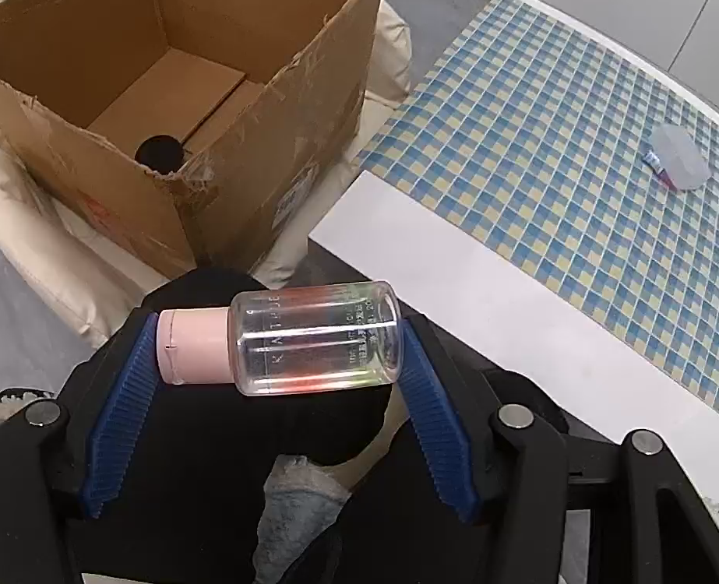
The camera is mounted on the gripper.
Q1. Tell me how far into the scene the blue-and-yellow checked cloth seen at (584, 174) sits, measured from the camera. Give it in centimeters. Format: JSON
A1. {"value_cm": 48.9}

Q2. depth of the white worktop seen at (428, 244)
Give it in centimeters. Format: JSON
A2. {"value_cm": 44.2}

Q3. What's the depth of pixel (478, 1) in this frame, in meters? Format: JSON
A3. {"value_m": 1.277}

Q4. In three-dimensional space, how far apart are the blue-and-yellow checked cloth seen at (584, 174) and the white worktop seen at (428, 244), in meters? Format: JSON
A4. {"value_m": 0.213}

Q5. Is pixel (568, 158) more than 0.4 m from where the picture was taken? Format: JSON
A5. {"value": true}

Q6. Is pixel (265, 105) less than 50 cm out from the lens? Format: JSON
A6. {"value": true}

